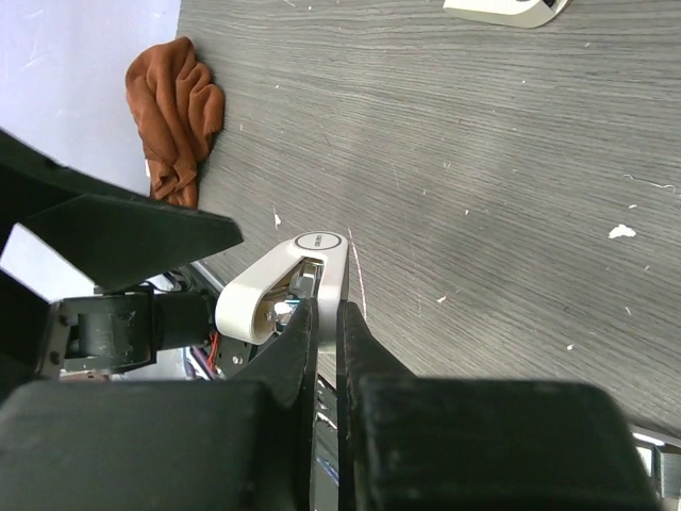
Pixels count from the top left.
Find the true width of the brown cloth at <176, 105>.
(a) 0.09 meters
(b) 0.06 meters
(c) 0.14 meters
(a)
Report the longest visible dimension of the brown cloth at <176, 105>.
(a) 0.15 meters
(b) 0.08 meters
(a)
